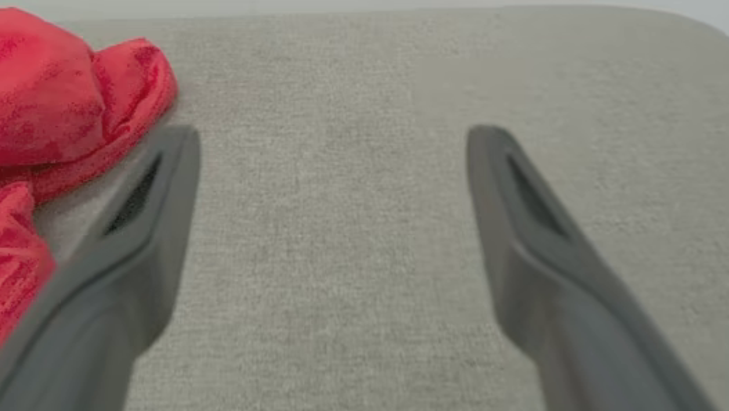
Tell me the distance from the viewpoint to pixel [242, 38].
0.440 meters.
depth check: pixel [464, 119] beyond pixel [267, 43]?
No.
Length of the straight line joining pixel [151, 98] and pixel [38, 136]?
0.082 meters.
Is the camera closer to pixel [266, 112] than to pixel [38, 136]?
No.
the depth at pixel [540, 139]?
0.344 meters.
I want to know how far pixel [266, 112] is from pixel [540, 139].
0.140 meters.
